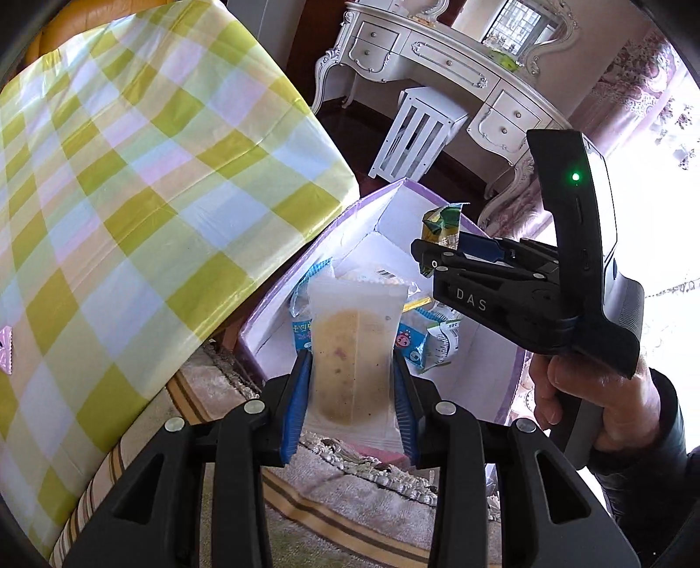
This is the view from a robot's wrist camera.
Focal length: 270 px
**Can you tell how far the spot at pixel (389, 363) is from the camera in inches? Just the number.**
4.5

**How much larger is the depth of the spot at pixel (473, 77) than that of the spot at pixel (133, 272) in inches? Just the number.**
25.4

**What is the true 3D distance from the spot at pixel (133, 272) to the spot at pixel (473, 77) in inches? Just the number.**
51.2

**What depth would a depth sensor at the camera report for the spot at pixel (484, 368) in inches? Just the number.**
12.5

